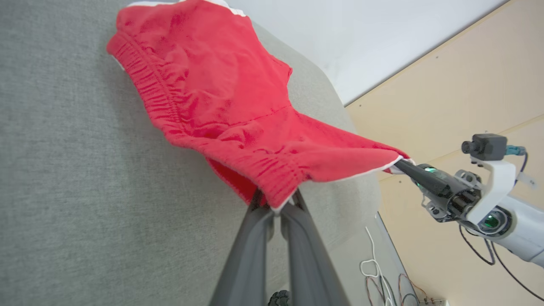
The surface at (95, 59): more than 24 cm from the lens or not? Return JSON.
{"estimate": false}
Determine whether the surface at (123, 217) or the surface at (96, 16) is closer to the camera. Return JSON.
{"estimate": "surface at (123, 217)"}
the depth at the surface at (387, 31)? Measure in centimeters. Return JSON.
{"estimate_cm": 100.2}
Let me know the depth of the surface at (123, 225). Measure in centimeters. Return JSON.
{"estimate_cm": 13.7}
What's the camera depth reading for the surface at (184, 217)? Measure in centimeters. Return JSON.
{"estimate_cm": 16.7}
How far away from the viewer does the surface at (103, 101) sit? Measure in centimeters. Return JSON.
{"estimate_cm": 15.7}
